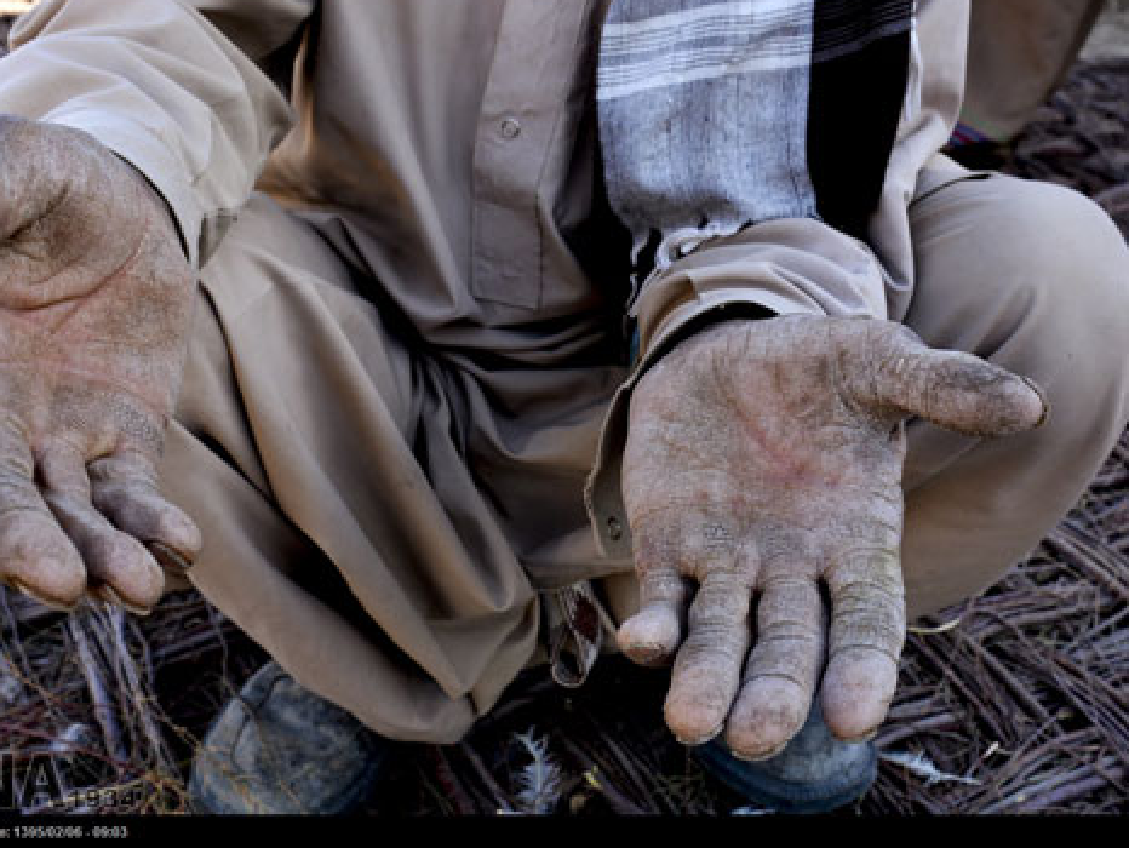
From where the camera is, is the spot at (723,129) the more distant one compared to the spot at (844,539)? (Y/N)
Y.
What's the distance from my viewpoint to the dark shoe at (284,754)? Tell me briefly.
103.3 cm, roughly.
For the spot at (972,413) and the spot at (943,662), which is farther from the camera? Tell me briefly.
The spot at (943,662) is further away.
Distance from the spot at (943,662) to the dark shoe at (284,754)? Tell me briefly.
Just about 38.5 cm.
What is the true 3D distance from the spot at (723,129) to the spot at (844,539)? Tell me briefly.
Roughly 26.3 cm in a straight line.
